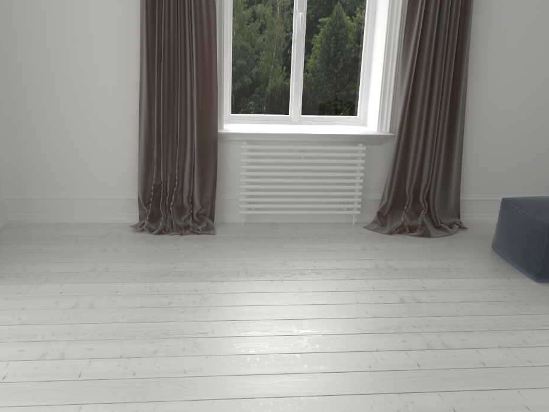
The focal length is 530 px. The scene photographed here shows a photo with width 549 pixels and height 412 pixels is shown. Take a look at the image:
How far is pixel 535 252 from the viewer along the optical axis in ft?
10.0

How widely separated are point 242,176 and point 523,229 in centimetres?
181

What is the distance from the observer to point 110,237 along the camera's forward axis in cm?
349

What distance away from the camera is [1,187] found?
3.63 m

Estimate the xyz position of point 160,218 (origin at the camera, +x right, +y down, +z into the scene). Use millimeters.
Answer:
(-798, 85, 3669)

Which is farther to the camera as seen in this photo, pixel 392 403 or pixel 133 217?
pixel 133 217

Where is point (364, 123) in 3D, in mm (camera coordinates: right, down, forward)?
(699, -642, 4115)

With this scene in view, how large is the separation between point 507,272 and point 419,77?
55.3 inches

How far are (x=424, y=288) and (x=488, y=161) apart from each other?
1.51 m

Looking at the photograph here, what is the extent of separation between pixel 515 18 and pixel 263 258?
7.91 ft

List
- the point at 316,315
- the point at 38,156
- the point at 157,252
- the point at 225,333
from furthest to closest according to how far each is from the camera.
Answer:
the point at 38,156 → the point at 157,252 → the point at 316,315 → the point at 225,333

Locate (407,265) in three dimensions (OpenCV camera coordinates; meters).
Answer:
(0.81, 0.36, 3.25)

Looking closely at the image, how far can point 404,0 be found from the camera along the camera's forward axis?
3555 millimetres

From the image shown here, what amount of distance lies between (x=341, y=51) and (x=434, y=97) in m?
0.80

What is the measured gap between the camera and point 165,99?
3.44 metres

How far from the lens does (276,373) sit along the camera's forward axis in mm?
2143

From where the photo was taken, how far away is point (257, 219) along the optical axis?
3893mm

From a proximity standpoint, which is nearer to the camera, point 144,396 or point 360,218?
point 144,396

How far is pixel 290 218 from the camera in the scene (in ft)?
12.9

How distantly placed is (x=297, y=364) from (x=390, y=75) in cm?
229

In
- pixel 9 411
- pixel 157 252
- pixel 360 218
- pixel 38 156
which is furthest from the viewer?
pixel 360 218

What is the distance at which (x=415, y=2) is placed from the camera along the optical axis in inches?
137

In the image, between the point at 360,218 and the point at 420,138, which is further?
the point at 360,218
